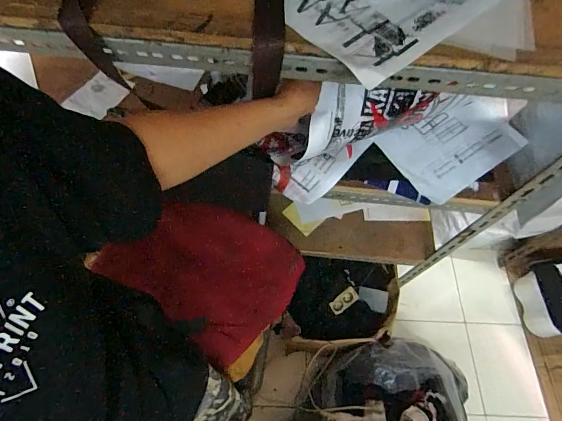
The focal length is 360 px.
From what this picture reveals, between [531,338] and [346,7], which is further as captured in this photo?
[531,338]

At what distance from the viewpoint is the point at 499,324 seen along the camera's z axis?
1.460 m

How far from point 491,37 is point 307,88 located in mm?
244

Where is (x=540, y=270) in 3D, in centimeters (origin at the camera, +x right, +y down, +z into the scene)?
(100.3, 22.9, 145.2)

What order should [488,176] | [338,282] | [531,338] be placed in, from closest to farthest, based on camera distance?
1. [488,176]
2. [338,282]
3. [531,338]

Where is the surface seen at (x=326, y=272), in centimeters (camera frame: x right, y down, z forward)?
(17.2, 23.3, 138.6)

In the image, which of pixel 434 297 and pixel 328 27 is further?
pixel 434 297

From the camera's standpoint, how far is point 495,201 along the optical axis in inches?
30.29

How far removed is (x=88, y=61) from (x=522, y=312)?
1.645 m

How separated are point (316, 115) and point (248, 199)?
0.857 ft

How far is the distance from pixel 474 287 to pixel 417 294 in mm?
243

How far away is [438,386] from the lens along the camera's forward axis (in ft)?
3.795

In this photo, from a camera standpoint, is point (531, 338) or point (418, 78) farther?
point (531, 338)

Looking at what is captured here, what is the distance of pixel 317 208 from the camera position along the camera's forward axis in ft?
3.797

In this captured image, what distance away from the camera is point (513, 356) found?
1.411 meters

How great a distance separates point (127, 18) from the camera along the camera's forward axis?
1.508ft

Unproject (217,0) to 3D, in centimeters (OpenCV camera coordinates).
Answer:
(-8.7, -28.8, 48.5)

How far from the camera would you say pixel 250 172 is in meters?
0.744

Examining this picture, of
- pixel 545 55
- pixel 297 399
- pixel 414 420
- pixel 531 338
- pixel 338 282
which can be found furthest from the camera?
pixel 531 338

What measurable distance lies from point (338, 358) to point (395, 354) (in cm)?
18.2

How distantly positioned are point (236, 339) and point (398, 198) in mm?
451

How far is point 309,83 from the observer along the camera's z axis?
0.519 m

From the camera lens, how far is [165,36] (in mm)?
461
